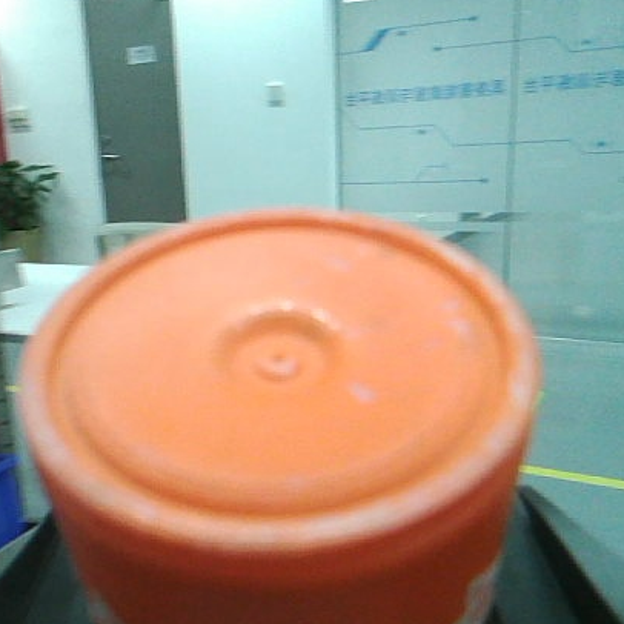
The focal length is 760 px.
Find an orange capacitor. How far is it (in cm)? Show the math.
Location: (280, 400)
Opposite edges: (39, 468), (517, 468)
Apparent span = 517 − 39 = 478 px
Physical span ≈ 4.3 cm
Distance from the camera = focal length × physical span ÷ apparent span = 760 × 4.3 ÷ 478 = 6.8 cm
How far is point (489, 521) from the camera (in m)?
0.070
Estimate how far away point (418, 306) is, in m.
0.079
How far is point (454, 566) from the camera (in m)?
0.068
